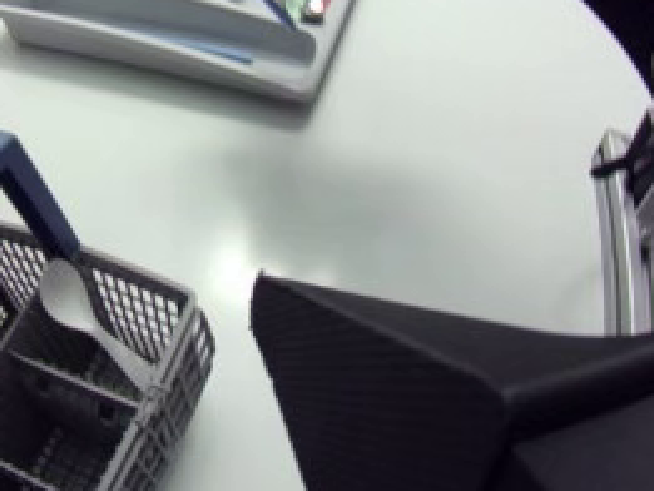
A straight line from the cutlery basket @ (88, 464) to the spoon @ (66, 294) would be 121mm long.
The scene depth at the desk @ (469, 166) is 478mm.
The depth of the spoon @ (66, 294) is 252mm.
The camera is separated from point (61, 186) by 421mm.
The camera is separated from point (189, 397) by 297mm.
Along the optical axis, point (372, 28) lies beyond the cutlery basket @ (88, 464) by 273mm.
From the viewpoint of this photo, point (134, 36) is 457mm away.
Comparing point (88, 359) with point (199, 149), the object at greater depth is point (199, 149).
